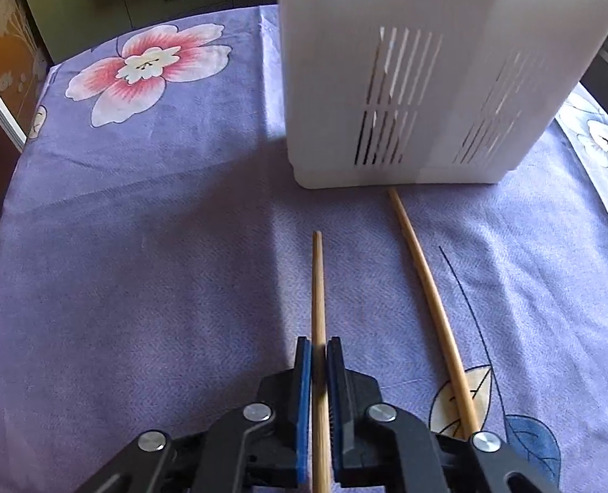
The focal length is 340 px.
Work out which of the point at [574, 356] and the point at [73, 464] is closer to the camera. Answer in a sentence.
Comparing the point at [574, 356] with the point at [73, 464], the nearer to the camera is the point at [73, 464].
Depth reading at the point at [156, 17]? Answer in a sentence.
The z-distance from the camera to the point at [156, 17] is 110.6 cm.
what depth is the point at [175, 177] at
Answer in a sentence.
Looking through the camera, the point at [175, 177] is about 17.9 cm away.
Please tell me the depth of the point at [509, 112] as seen from the camera. Tell me briefly.
The depth of the point at [509, 112] is 12.3 cm.
I'm trying to tell which is farther from the camera, the point at [84, 447] or the point at [503, 172]. Answer in a sentence.
Ranking the point at [84, 447] and the point at [503, 172] by depth, the farther comes out as the point at [503, 172].
